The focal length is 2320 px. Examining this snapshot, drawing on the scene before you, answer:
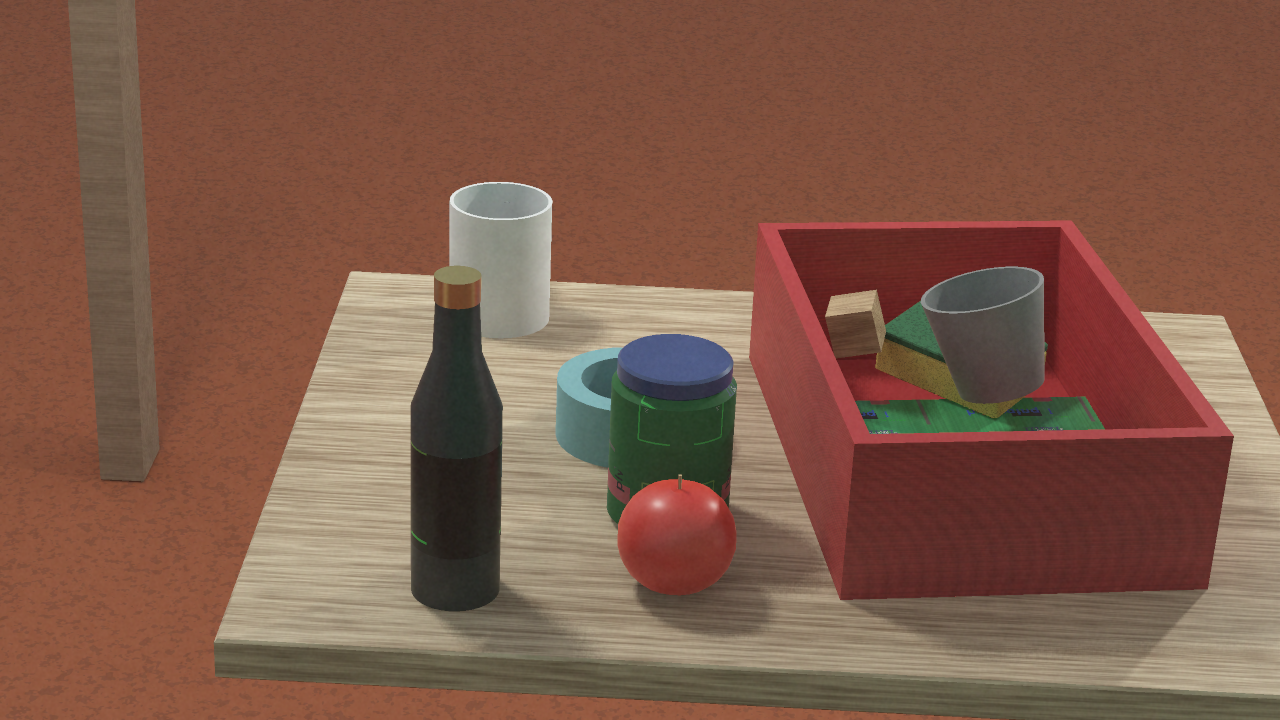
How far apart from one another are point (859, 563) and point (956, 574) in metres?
0.069

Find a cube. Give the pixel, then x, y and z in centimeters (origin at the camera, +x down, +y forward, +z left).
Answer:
[855, 324], at (-2.6, 172.8, -16.1)

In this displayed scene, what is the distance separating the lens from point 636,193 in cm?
418.5

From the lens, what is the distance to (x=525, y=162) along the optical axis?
4302 millimetres

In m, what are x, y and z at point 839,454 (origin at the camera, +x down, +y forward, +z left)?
(0.064, 1.570, -0.135)

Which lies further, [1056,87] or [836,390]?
[1056,87]

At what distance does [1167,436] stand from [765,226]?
16.79 inches

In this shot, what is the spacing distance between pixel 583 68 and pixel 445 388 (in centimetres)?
338.4

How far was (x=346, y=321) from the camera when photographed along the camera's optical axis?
1.946 m

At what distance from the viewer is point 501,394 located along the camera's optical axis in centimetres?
183.5

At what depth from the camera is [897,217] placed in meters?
4.132

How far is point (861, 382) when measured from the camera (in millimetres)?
1874

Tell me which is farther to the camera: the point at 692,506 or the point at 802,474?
the point at 802,474

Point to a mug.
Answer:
(505, 253)

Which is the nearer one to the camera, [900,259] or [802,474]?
[802,474]

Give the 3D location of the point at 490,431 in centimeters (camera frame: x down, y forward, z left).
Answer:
(4.6, 149.6, 9.6)

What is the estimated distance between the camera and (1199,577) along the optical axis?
1.603 m

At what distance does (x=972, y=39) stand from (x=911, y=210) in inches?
41.58

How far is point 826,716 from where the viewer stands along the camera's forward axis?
8.897 feet
